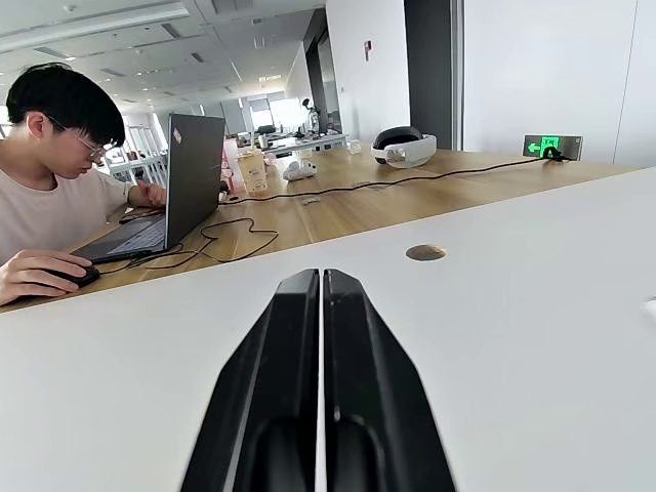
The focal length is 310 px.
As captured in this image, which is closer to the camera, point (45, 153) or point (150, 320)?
point (150, 320)

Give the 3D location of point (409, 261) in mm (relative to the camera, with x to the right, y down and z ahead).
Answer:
(99, -1, 387)

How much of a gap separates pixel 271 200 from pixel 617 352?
763mm

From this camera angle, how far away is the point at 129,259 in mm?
586

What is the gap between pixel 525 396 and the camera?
0.195 meters

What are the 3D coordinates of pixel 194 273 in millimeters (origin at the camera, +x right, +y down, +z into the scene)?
(-207, 16, 470)

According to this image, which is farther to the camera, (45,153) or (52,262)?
(45,153)

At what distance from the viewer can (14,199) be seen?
68.4 cm

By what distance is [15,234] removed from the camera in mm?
689

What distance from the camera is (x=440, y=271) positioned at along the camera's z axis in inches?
13.92

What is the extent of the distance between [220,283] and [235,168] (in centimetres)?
64.7

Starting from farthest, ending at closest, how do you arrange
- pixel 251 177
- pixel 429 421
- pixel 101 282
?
pixel 251 177
pixel 101 282
pixel 429 421

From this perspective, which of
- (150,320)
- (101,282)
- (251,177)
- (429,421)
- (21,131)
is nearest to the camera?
(429,421)

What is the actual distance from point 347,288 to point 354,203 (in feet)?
2.063

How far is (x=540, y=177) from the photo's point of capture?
0.631 meters

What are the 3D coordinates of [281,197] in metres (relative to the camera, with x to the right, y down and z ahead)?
(-0.138, -0.182, 0.864)

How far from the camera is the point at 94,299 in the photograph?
17.44 inches

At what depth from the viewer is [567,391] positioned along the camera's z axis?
0.193 metres

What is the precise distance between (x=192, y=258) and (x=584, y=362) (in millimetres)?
529

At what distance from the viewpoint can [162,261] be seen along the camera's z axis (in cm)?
54.3

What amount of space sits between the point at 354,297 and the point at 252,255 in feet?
1.467

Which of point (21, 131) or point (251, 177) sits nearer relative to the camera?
point (21, 131)

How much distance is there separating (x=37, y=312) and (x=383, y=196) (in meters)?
0.637
